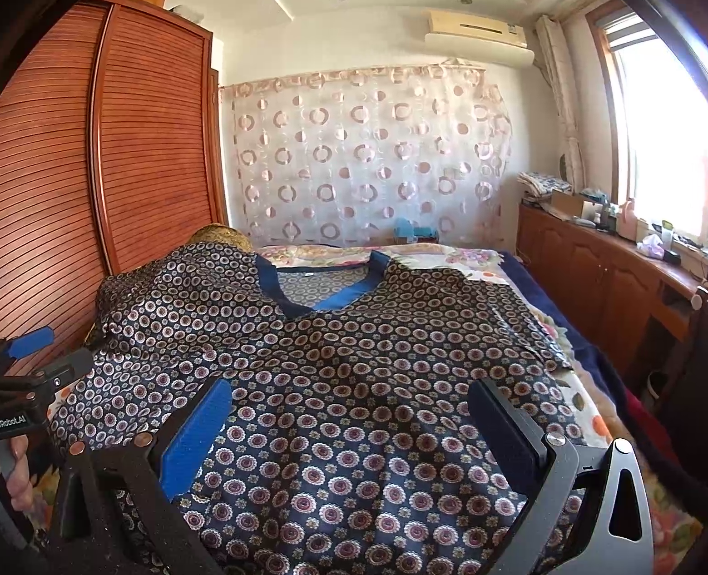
true distance the point at (249, 181) to the point at (435, 494) = 2445 millimetres
the point at (435, 494) distance from lens = 139 millimetres
line length the point at (138, 387) to the point at (428, 246) = 1515 millimetres
further back: the point at (227, 134) or the point at (147, 221) = the point at (227, 134)
nearer the camera, the point at (138, 387) or the point at (428, 246) = the point at (138, 387)
nearer item, the point at (513, 346) vs the point at (249, 181) = the point at (513, 346)
estimated 3D distance, the point at (227, 134) to the point at (513, 346) = 2551 millimetres
